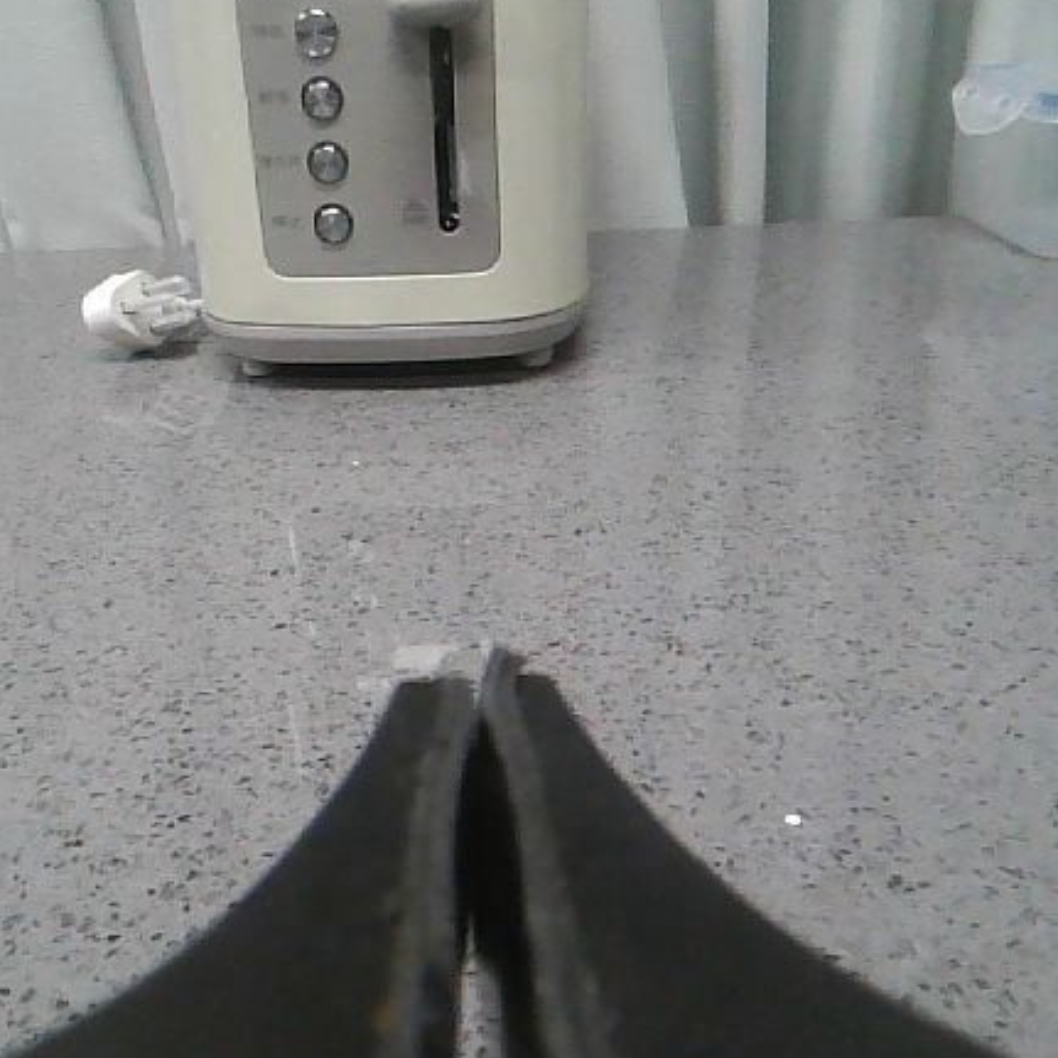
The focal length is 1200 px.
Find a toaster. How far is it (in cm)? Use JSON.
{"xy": [384, 96], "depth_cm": 39.8}
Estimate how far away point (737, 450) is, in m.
0.382
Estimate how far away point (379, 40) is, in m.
0.390
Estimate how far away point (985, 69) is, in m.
0.633
